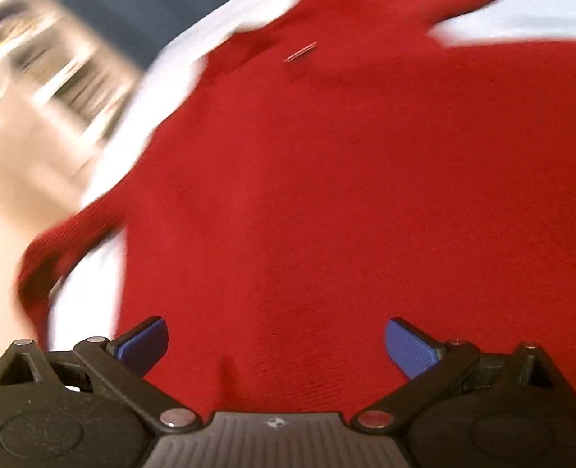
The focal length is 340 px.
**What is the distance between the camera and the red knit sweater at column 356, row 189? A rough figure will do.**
I'd say 21 centimeters.

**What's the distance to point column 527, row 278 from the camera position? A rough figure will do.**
Depth: 12 centimeters.

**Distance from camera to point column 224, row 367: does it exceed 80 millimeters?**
yes

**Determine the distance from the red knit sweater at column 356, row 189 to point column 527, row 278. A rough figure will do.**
Approximately 12 centimeters.

